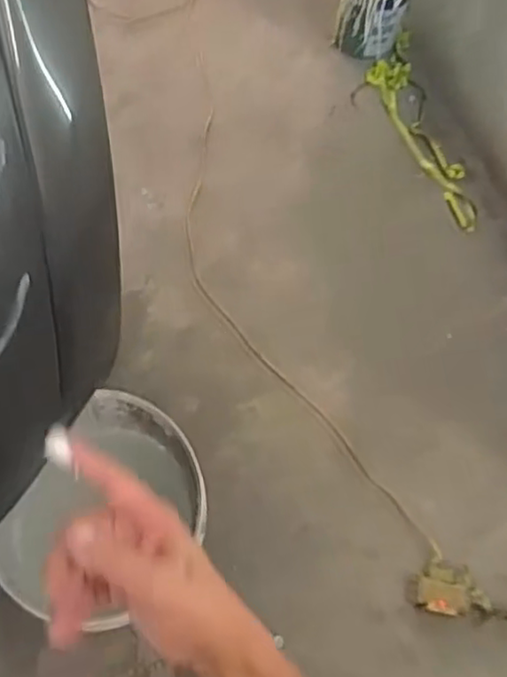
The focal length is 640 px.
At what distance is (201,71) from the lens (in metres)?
1.548

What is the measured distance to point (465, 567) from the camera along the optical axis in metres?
1.112

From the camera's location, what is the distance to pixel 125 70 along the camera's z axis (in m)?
1.550

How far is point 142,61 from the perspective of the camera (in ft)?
5.132

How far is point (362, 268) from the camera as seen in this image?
1.351 m

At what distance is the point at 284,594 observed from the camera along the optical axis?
1.121 meters

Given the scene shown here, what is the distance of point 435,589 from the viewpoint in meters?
1.092

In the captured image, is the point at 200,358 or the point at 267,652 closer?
the point at 267,652

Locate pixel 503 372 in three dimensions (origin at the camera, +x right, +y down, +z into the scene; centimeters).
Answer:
(45.9, 5.3, 125.6)

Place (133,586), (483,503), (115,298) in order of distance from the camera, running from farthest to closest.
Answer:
(483,503) > (115,298) > (133,586)

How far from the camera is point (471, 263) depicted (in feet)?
4.464

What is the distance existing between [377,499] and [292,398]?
0.229m

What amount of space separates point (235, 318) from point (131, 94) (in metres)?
0.662

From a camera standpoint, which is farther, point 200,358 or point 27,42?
point 200,358

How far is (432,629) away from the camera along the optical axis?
110.3 cm

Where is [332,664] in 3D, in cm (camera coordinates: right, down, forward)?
(11.8, 50.7, 108.8)

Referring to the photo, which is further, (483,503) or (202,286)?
(202,286)

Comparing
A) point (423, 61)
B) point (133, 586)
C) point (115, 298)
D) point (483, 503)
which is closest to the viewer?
point (133, 586)

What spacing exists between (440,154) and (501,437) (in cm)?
62.9

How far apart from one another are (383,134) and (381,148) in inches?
1.65

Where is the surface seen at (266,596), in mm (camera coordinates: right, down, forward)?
(14, 420, 1116)

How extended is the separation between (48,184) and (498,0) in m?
1.128

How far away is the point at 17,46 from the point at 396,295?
1.018 m
